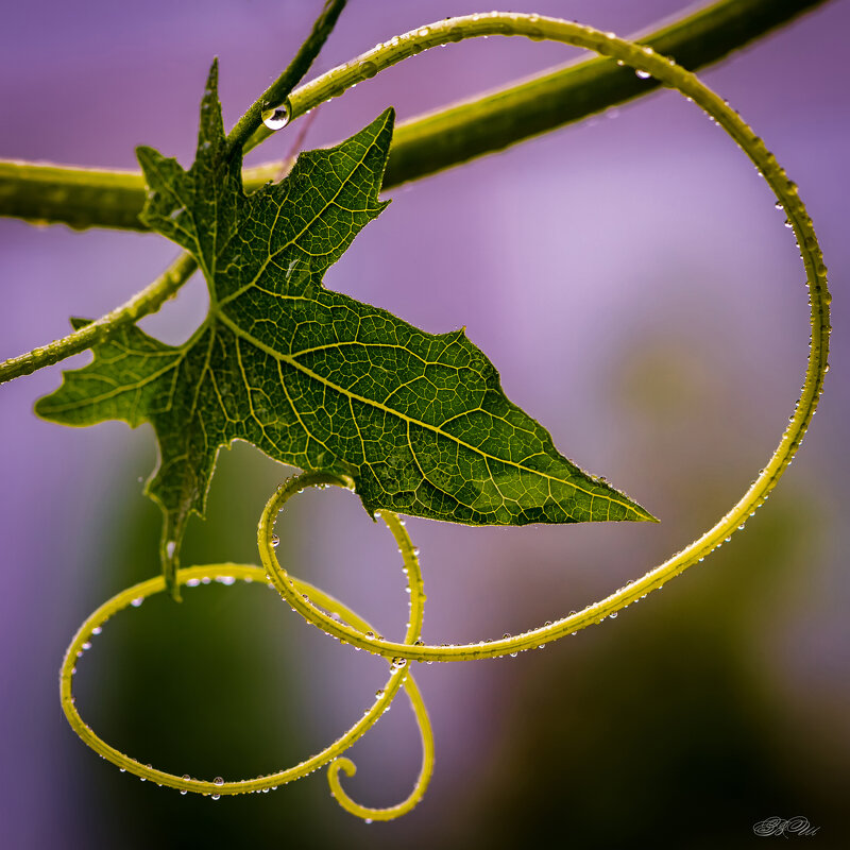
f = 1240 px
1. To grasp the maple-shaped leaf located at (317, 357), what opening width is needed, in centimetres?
About 4.7 centimeters.
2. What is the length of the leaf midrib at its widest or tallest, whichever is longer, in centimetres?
About 3.8 centimeters.
